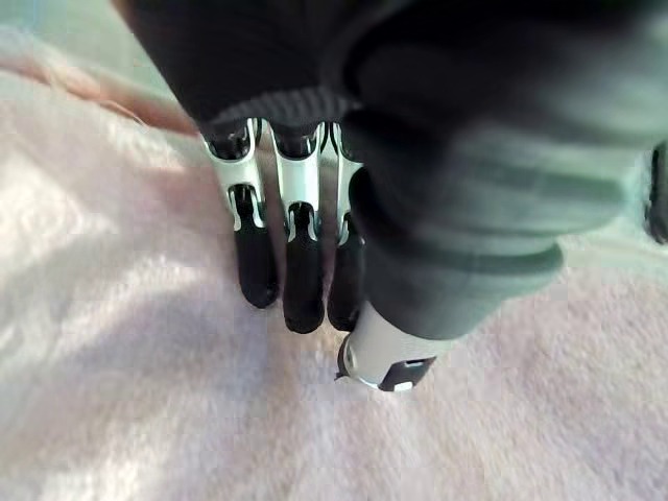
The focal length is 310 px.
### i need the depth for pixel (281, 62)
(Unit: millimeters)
74 millimeters

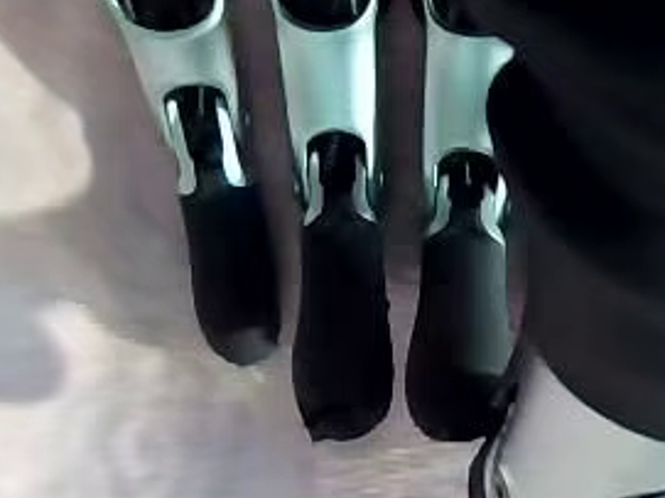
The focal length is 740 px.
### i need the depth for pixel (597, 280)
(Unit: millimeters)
68 millimeters

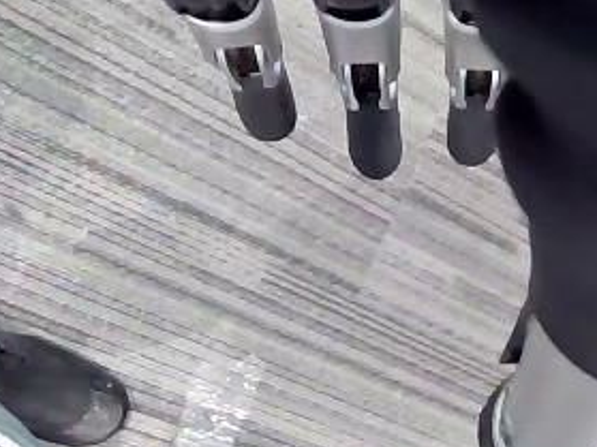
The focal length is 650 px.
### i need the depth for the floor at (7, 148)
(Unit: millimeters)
599 millimeters

